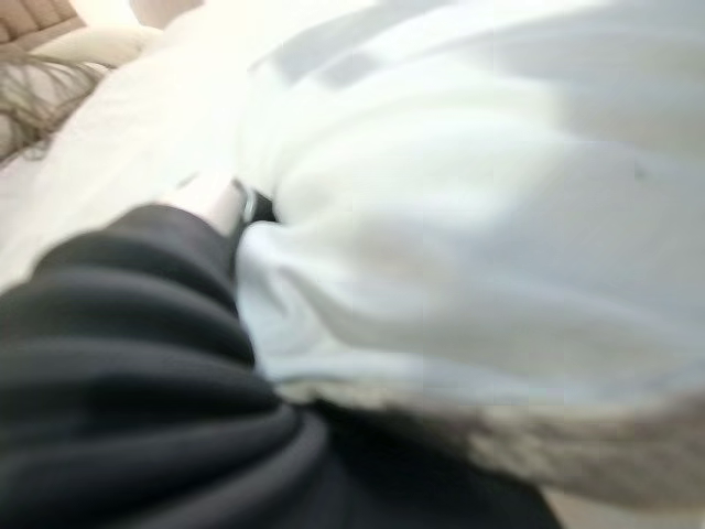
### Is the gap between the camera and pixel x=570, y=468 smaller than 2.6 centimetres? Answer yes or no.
No.

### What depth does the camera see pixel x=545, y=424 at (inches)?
The camera is 2.5 inches from pixel x=545, y=424.

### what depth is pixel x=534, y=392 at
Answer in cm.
Pixel x=534, y=392 sits about 6.5 centimetres away.

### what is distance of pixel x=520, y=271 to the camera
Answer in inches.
2.9 inches, roughly.

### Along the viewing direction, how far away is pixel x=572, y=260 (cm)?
About 7.5 centimetres from the camera.

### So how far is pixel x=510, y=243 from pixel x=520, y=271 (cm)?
Straight line: 0.8 centimetres.

